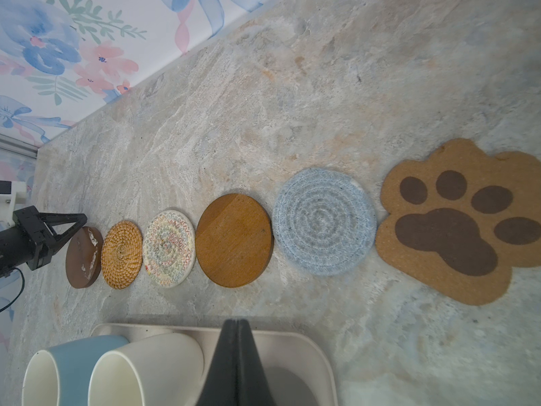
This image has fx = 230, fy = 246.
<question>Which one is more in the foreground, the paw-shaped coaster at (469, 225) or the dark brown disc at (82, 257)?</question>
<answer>The paw-shaped coaster</answer>
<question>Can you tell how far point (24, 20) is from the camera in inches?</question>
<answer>12.0in</answer>
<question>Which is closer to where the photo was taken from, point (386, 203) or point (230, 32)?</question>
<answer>Point (386, 203)</answer>
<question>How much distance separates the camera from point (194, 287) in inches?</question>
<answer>11.7in</answer>
